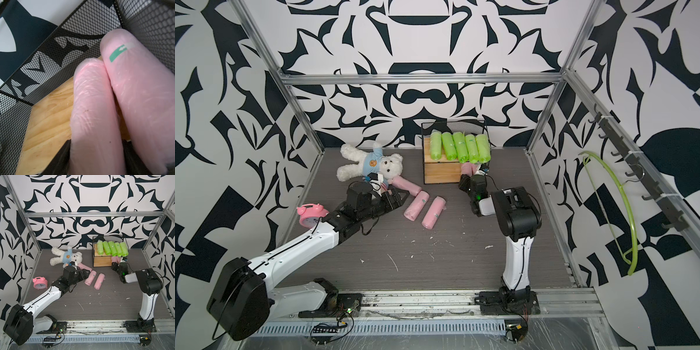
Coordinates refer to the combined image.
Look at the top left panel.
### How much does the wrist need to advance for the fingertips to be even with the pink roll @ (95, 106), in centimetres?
around 0.7cm

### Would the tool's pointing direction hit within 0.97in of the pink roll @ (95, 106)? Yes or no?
no

